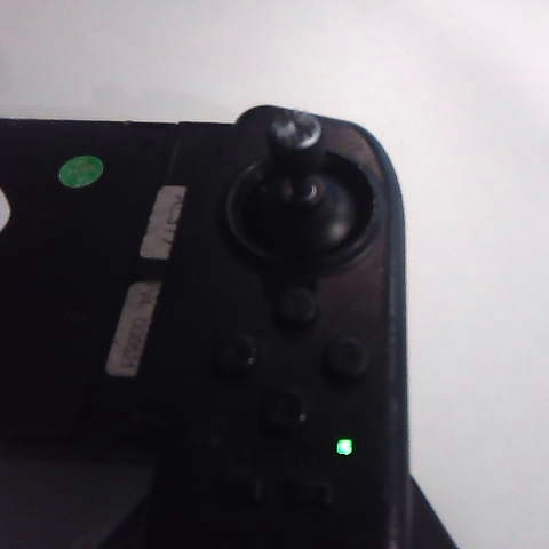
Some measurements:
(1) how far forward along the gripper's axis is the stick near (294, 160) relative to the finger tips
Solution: 0.8 in.
